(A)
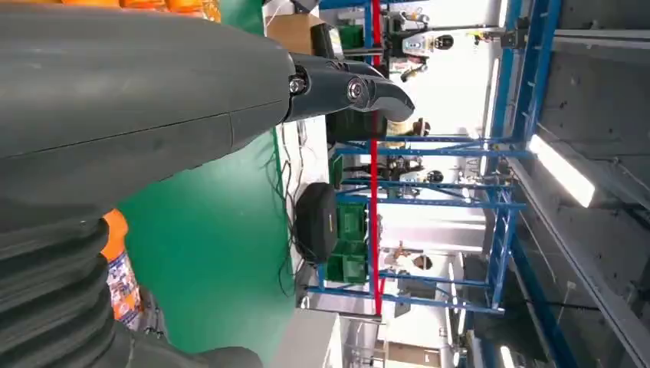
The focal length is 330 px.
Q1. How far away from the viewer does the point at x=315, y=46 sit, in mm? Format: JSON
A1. {"answer_mm": 848}

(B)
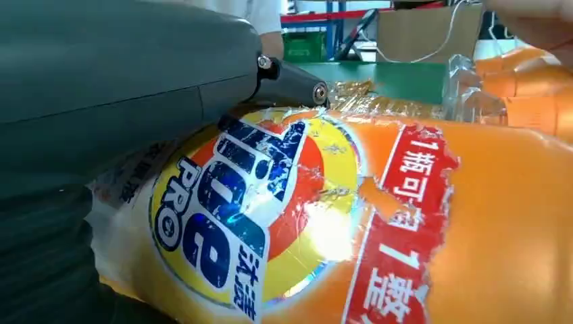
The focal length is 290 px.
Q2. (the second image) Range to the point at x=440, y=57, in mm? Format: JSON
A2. {"answer_mm": 618}

